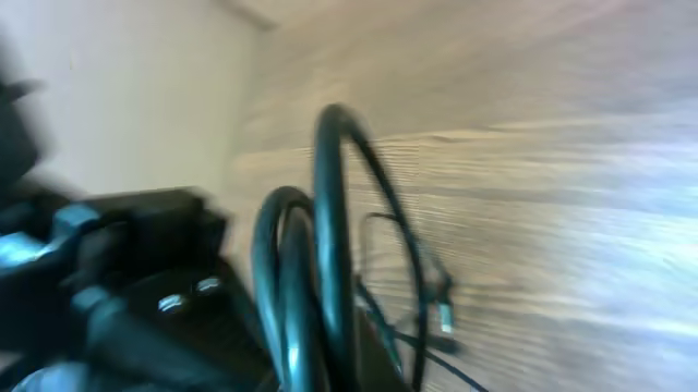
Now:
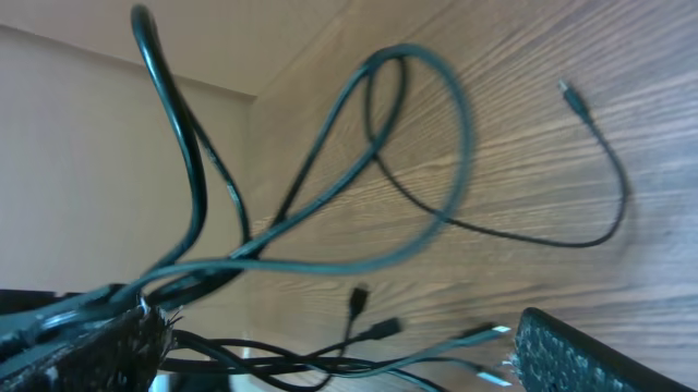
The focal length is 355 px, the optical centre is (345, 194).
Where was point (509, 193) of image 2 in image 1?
[508, 184]
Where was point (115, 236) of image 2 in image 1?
[88, 131]
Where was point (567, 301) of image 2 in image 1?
[535, 309]
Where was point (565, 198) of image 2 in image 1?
[566, 203]
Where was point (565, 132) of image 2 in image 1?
[588, 133]
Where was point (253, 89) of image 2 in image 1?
[271, 17]
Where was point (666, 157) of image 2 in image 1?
[693, 184]
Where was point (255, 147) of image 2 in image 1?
[258, 79]
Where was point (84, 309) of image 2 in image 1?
moved
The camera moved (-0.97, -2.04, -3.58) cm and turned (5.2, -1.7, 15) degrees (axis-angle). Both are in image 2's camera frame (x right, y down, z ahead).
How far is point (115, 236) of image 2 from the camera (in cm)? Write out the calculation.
Match in image 1: (88, 131)
Lens distortion: small
With the camera's turn undone = (88, 131) rotated by (-5.2, 1.7, -15) degrees = (101, 230)
Disparity in x = 101 - 115 = -14 px
Pixels from centre = 101 - 345 = -244 px
Depth = (focal length × move right - pixels from centre × move ahead) / disparity = (355 × (-0.97) - (-244) × (-3.58)) / (-14) = (-344.35 - 873.52) / (-14) = -1217.87 / (-14) = 87.0 cm
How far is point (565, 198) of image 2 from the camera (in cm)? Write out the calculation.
Match in image 1: (566, 203)
Lens distortion: small
With the camera's turn undone = (566, 203) rotated by (-5.2, 1.7, -15) degrees = (579, 175)
Disparity in y = 175 - 198 = -23 px
Pixels from centre = 175 - 194 = -19 px
Depth = (focal length × move down - pixels from centre × move ahead) / disparity = (355 × (-2.04) - (-19) × (-3.58)) / (-23) = (-724.2 - 68.02) / (-23) = -792.22 / (-23) = 34.4 cm
